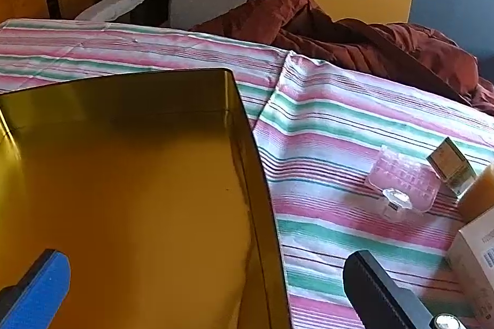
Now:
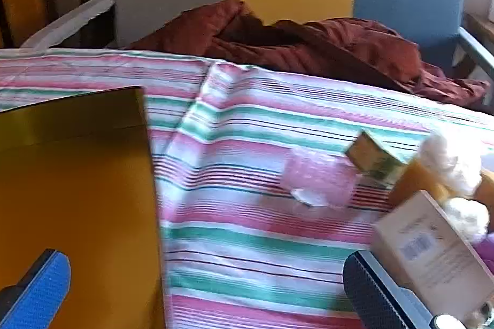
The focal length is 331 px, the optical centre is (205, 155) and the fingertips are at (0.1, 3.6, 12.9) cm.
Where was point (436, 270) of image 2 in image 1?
out of view
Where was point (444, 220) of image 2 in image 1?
out of view
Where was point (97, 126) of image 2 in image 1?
[173, 106]
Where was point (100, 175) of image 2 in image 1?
[173, 158]
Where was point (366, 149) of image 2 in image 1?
[450, 157]
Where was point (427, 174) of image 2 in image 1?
out of view
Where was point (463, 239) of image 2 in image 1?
out of view
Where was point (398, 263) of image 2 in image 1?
[481, 269]
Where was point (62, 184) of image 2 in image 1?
[133, 164]
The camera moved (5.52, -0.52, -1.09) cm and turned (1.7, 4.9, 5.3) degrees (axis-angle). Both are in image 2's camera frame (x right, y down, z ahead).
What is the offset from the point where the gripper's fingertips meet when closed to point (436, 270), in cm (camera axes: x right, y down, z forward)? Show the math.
Match in image 1: out of view, so can't triangulate
Depth by eye: about 16.5 cm
Right of the camera: about 14.9 cm
Down from the camera: about 7.4 cm
From the fingertips = (right, down, depth) - fingertips = (14.9, 7.4, 16.5) - (0.1, 3.6, 12.9) = (14.8, 3.8, 3.6) cm
Between the fingers? no
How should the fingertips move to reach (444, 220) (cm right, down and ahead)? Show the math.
Match in image 1: out of view, so can't triangulate
Depth by eye: about 18.2 cm
Right of the camera: about 16.6 cm
Down from the camera: about 4.5 cm
From the fingertips = (right, down, depth) - fingertips = (16.6, 4.5, 18.2) - (0.1, 3.6, 12.9) = (16.5, 0.9, 5.3) cm
Between the fingers? no
